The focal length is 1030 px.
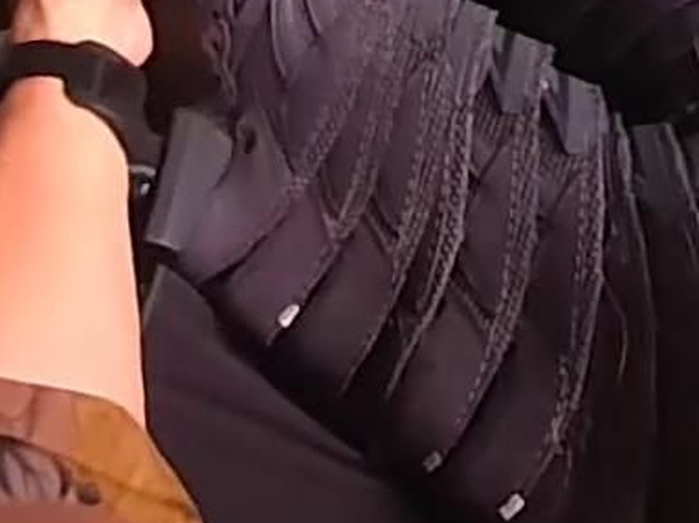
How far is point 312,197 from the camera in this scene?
0.461 m

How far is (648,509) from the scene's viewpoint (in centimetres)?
37.5

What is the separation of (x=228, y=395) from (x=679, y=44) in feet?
0.860

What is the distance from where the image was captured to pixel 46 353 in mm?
336

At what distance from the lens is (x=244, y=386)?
46.1 centimetres

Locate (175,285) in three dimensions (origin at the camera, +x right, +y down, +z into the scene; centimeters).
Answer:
(-7.3, 1.0, 46.3)

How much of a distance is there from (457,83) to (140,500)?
232mm

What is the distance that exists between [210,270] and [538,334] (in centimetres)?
14.6

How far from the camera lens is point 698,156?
17.05 inches

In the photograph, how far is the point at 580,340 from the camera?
411 mm

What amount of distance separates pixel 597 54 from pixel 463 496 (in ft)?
0.725

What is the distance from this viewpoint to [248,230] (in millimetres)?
466

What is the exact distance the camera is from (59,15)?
0.420 metres

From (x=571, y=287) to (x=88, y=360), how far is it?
0.189 metres

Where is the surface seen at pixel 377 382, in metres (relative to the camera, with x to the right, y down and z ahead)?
(0.013, 0.050, 0.438)

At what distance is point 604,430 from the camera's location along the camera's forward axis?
0.395m

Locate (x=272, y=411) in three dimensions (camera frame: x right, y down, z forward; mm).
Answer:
(-32, 64, 459)

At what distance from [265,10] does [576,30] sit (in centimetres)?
14.9
